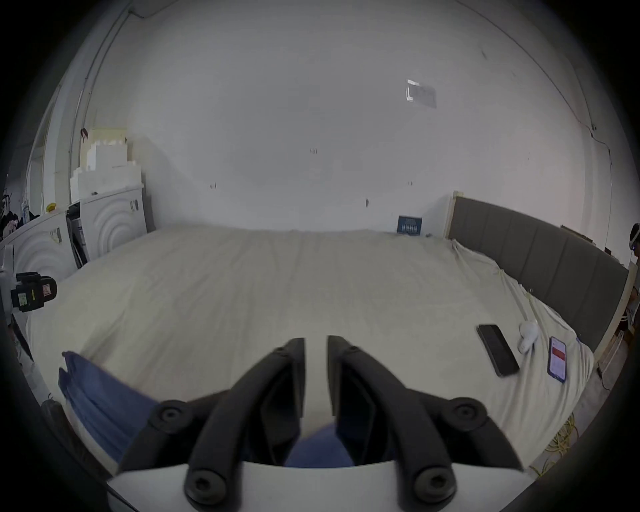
Identify the one closer to the camera: the spot at (380, 329) or the spot at (369, 173).
Answer: The spot at (380, 329) is nearer.
What distance separates the spot at (295, 176) from the camera?
Answer: 104.9 centimetres, roughly.
Tell me how far it is between the spot at (307, 301) and the spot at (469, 341).
Answer: The distance is about 41.3 centimetres.
camera distance: the spot at (469, 341) less than the spot at (296, 271)?
Answer: yep
The spot at (195, 280) to the spot at (369, 173), how far?
Answer: Close to 103.8 centimetres.
Compute the norm of the vector from the spot at (296, 271) to the spot at (295, 176).
Answer: ~68.8 centimetres
